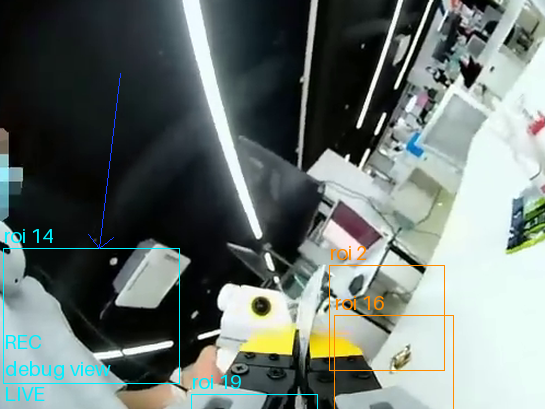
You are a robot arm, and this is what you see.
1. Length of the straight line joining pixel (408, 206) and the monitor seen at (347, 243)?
2.98 meters
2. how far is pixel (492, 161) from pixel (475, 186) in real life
My estimate is 0.11 meters.
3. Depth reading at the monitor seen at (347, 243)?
0.98 meters from the camera.
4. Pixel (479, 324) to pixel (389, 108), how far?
About 6.36 meters apart.
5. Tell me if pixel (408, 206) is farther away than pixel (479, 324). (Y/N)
Y
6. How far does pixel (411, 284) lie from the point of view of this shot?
Depth: 1.79 meters.
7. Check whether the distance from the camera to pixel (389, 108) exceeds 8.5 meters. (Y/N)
N
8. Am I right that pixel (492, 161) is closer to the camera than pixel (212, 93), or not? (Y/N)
Y
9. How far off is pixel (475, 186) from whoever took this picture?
It's about 0.53 meters away.
